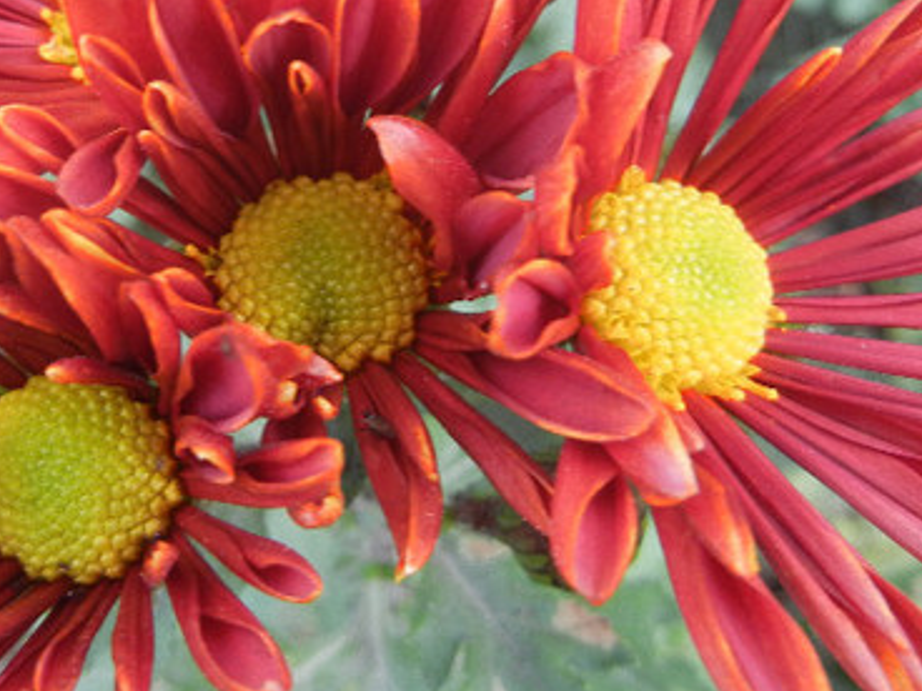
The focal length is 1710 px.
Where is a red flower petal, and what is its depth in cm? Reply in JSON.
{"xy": [752, 649], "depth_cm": 10.1}
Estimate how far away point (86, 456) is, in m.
0.120
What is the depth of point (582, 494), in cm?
9.8
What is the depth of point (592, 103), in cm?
10.3
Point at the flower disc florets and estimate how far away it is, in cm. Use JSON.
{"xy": [682, 289], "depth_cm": 11.7}
